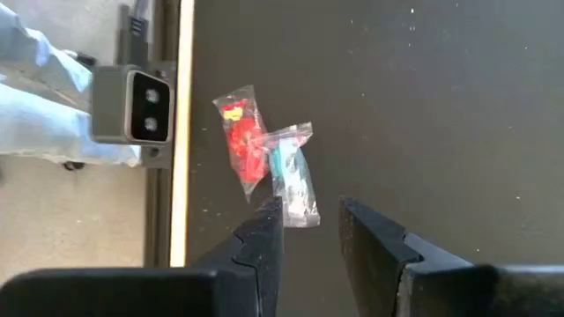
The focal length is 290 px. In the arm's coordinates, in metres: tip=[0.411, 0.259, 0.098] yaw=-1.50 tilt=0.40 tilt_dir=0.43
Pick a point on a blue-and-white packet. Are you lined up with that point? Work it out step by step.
Blue-and-white packet: pixel (293, 176)
Where the gripper would land: (322, 187)
Offset right in the image ≈ -0.020 m
Offset up in the image ≈ 0.008 m
Image right, in the arm's axes = (cos(yaw), sin(yaw)) = (cos(-1.50), sin(-1.50)) = (0.071, -0.997)
Image up, in the arm's axes = (-sin(yaw), cos(yaw)) = (0.997, 0.071)
Move = offset right × image right + offset up × image up = -0.020 × (0.071, -0.997) + 0.008 × (0.997, 0.071) = (0.007, 0.021) m
New position = tip + move = (0.411, 0.259) + (0.007, 0.021) = (0.418, 0.280) m
Distance to move = √(0.007² + 0.021²) = 0.022 m
Lined up (within 0.02 m)? 0.022 ≥ 0.02, so no
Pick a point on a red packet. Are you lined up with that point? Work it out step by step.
Red packet: pixel (242, 140)
Where the gripper would land: (322, 187)
Offset right in the image ≈ -0.055 m
Offset up in the image ≈ 0.033 m
Image right, in the arm's axes = (cos(yaw), sin(yaw)) = (cos(-1.50), sin(-1.50)) = (0.071, -0.997)
Image up, in the arm's axes = (-sin(yaw), cos(yaw)) = (0.997, 0.071)
Move = offset right × image right + offset up × image up = -0.055 × (0.071, -0.997) + 0.033 × (0.997, 0.071) = (0.029, 0.057) m
New position = tip + move = (0.411, 0.259) + (0.029, 0.057) = (0.440, 0.316) m
Distance to move = √(0.029² + 0.057²) = 0.064 m
Lined up (within 0.02 m)? 0.064 ≥ 0.02, so no
